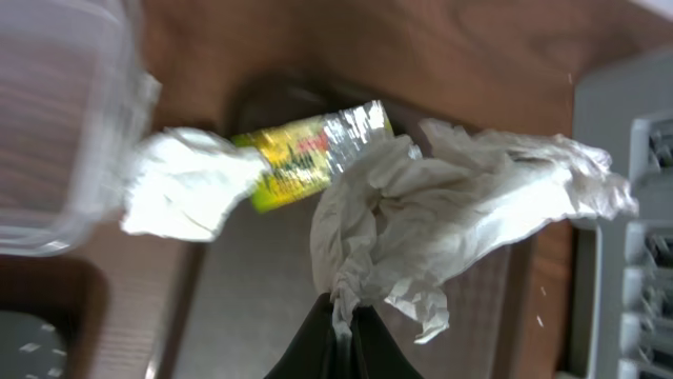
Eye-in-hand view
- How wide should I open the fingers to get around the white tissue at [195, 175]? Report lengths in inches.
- About 2.7 inches
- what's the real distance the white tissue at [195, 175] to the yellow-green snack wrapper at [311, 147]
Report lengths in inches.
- About 3.4 inches
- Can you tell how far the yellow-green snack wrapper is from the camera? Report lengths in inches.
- About 10.2 inches
